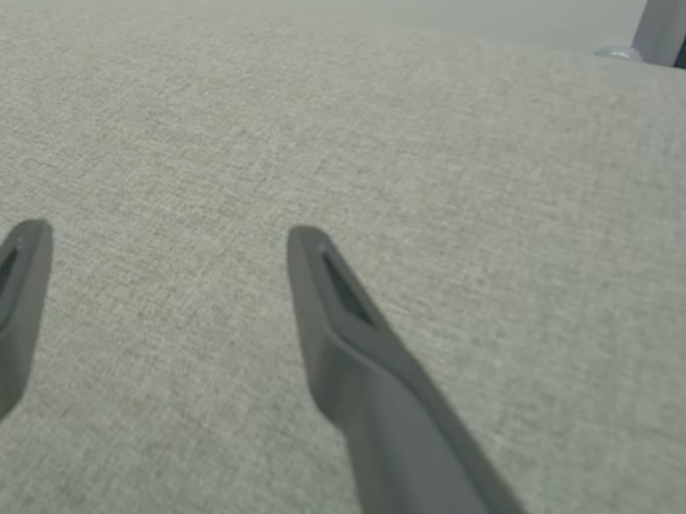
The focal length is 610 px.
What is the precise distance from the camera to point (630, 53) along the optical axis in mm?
530

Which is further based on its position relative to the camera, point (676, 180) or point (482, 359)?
point (676, 180)

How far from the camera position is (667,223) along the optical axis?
18.0cm

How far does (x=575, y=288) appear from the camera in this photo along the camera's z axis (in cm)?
15.8

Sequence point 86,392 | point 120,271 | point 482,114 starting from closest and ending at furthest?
1. point 86,392
2. point 120,271
3. point 482,114

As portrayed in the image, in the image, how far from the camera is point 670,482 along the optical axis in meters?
0.125

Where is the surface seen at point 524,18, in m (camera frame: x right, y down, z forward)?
(0.149, -0.202, 0.544)

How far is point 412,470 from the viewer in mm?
73

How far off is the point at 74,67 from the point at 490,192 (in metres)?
0.175

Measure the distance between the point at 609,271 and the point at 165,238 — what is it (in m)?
0.110

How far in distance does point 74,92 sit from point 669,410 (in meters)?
0.208

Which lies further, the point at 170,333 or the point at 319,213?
the point at 319,213

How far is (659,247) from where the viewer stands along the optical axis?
172 mm

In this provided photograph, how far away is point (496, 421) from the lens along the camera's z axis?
0.426 ft

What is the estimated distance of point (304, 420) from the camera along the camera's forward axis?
0.409 feet

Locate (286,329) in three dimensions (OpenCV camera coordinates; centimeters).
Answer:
(-1.4, 1.7, 14.0)

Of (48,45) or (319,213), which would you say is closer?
(319,213)

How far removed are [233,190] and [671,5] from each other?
462mm

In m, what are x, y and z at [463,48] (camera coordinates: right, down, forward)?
(0.050, -0.091, 0.273)

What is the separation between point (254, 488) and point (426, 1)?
1.741 ft

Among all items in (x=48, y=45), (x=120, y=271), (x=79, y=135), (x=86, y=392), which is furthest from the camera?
(x=48, y=45)

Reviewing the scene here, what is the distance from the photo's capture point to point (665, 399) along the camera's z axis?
138 mm

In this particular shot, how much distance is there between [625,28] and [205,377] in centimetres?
51.0
